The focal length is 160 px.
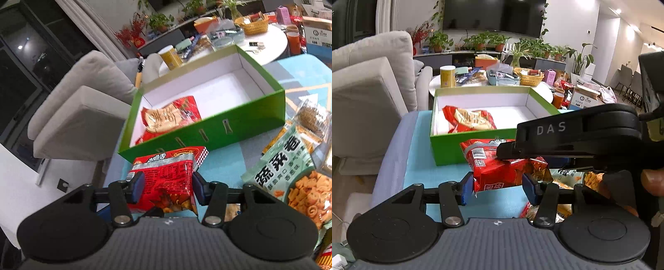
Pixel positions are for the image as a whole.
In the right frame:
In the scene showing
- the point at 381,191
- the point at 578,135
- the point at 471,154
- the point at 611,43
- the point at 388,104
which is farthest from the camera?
the point at 611,43

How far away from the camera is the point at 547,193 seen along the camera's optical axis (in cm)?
8.7

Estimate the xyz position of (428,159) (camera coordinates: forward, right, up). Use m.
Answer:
(0.271, -0.129, -0.039)

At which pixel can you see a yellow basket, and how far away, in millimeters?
[529,78], 892 millimeters

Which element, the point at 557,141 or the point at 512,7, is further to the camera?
the point at 512,7

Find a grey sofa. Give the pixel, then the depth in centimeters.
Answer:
(369, 93), 26.7 centimeters

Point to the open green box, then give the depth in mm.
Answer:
[448, 145], 240 mm

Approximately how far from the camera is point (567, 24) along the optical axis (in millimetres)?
2111

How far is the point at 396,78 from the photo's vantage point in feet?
1.214

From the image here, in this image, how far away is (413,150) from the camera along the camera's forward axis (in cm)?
28.4

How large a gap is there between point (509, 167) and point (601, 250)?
0.384ft

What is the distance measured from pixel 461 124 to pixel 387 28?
2.158 m

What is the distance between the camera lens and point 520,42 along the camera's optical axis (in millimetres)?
2146

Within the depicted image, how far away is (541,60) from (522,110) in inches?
90.01

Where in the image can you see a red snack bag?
[498,166]

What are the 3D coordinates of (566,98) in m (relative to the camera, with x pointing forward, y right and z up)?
(0.914, 0.442, 0.261)

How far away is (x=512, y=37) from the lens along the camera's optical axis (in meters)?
2.048

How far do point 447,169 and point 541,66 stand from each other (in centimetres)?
258.9

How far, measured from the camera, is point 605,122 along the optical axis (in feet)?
0.205

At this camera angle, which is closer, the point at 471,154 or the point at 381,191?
the point at 471,154

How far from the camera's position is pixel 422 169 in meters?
0.251
